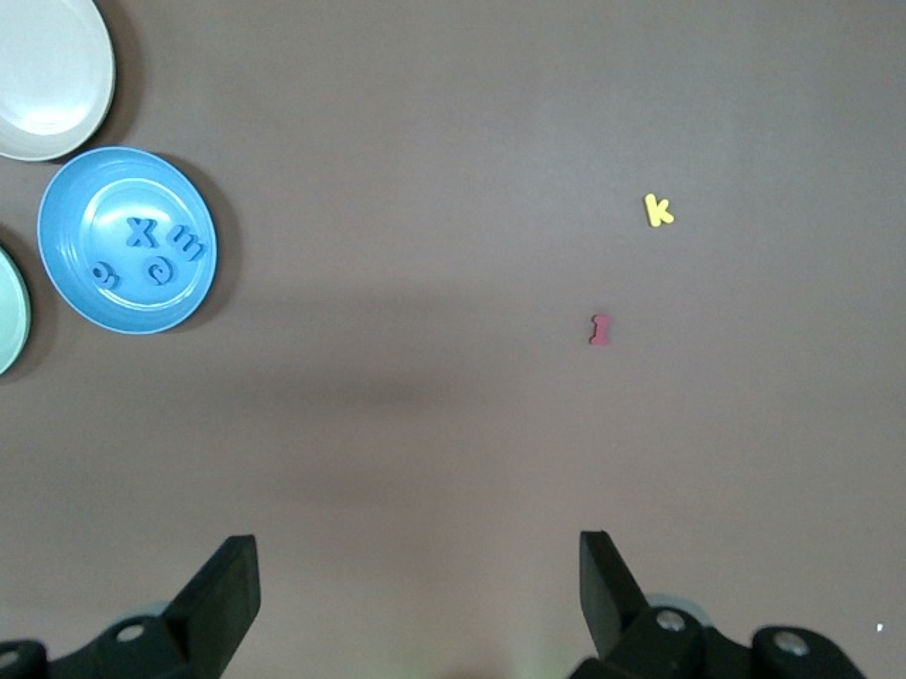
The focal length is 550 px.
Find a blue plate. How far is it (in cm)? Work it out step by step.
Location: (128, 239)
Endpoints: (127, 149), (127, 333)
Span in the image = 333 - 149 = 184 px
Real span ~ 19.6 cm
Depth = focal length * real span / span in the image = 550 * 19.6 / 184 = 58.6 cm
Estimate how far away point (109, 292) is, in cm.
61.1
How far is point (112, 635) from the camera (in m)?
0.100
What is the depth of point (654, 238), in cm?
56.3
